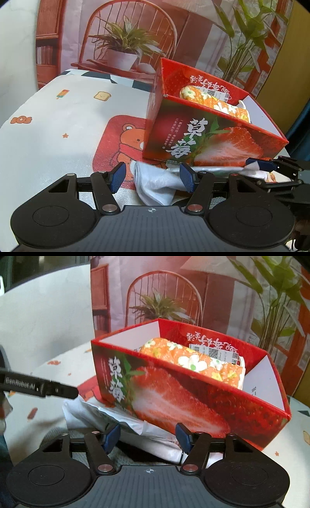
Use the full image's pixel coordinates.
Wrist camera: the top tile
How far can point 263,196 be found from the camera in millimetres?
54

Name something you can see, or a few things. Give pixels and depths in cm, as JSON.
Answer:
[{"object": "white folded sock", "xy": [155, 182], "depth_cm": 16.9}, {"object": "red strawberry-print box", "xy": [209, 135], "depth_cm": 20.5}, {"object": "tablecloth", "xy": [58, 125], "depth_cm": 24.9}, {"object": "orange flowered soft roll", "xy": [215, 103], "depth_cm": 29.2}]

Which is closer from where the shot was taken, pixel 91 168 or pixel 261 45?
pixel 91 168

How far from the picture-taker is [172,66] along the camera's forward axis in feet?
1.17

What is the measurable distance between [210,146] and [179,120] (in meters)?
0.08

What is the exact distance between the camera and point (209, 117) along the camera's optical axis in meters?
0.18

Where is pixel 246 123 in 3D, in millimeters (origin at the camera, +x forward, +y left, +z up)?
(188, -144, 7)

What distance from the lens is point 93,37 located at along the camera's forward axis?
519mm

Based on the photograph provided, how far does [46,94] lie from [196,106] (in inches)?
14.85

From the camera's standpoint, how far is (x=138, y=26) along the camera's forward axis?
19.25 inches

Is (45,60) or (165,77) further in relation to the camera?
(45,60)

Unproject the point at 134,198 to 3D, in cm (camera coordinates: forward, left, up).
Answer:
(19.4, 2.6, -10.2)

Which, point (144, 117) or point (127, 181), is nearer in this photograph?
point (127, 181)

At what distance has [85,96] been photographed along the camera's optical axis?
0.35 metres

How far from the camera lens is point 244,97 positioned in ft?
1.29

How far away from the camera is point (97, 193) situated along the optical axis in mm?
67

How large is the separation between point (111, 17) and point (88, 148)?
560 millimetres

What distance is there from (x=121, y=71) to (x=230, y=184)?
65.6 cm
